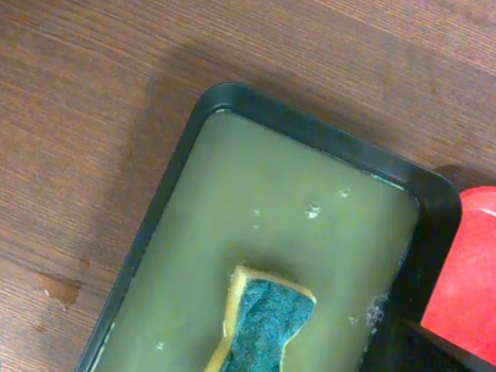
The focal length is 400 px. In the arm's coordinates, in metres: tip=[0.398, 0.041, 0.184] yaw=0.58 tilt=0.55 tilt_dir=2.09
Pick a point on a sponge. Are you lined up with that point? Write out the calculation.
Sponge: pixel (270, 311)
Spot straight below the gripper: (183, 275)
Gap right in the image ≈ 0.056 m
Gap up in the image ≈ -0.021 m
Image right, in the arm's axes = (cos(yaw), sin(yaw)) = (cos(0.58), sin(0.58)) = (0.836, 0.548)
Image up, in the arm's axes = (-sin(yaw), cos(yaw)) = (-0.548, 0.836)
Move = gap right × image right + gap up × image up = 0.056 × (0.836, 0.548) + (-0.021) × (-0.548, 0.836) = (0.058, 0.013) m
Goal = tip + move = (0.398, 0.041) + (0.058, 0.013) = (0.456, 0.054) m
Distance to move = √(0.058² + 0.013²) = 0.059 m
Lined up (within 0.02 m)? 0.059 ≥ 0.02, so no
